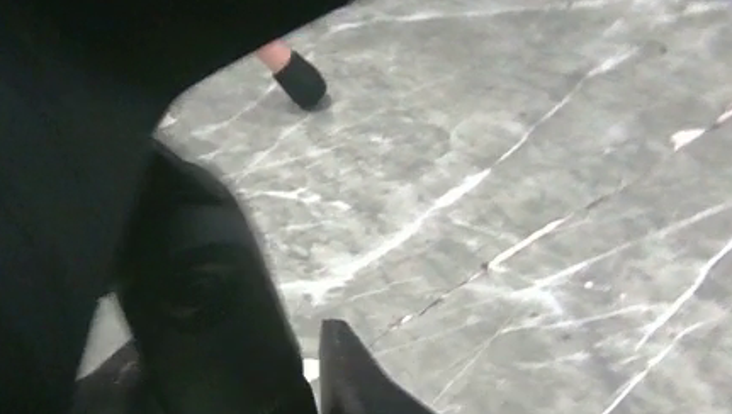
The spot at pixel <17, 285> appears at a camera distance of 66 millimeters.
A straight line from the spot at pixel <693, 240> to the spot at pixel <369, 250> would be 129 millimeters long.
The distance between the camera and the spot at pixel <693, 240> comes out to 308 millimeters.
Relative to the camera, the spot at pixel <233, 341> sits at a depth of 107 millimeters.
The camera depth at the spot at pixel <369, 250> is 320 millimeters.
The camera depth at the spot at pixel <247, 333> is 108 millimeters.
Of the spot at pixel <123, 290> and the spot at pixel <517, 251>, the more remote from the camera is the spot at pixel <517, 251>.
